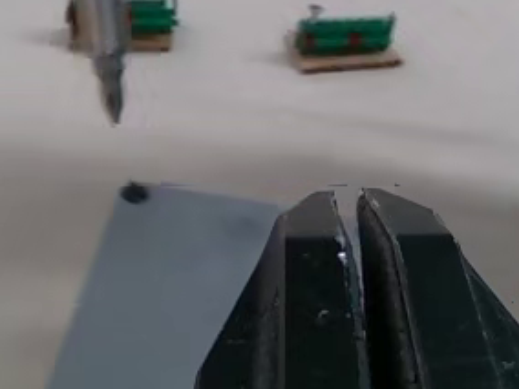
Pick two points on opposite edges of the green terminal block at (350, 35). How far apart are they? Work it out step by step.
Real size ~ 4.7 cm
Opposite edges: (294, 38), (391, 34)
Size in the image = sqrt((391 - 294)**2 + (38 - 34)**2) = 97 px
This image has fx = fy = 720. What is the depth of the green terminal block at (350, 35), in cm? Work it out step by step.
Distance from the camera = focal length * real size / size in the image = 720 * 4.7 / 97 = 34.9 cm
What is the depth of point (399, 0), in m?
0.383
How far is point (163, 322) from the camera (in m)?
0.156
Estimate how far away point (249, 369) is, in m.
0.066
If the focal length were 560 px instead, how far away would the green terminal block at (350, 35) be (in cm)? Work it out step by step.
Distance from the camera = focal length * real size / size in the image = 560 * 4.7 / 97 = 27.1 cm
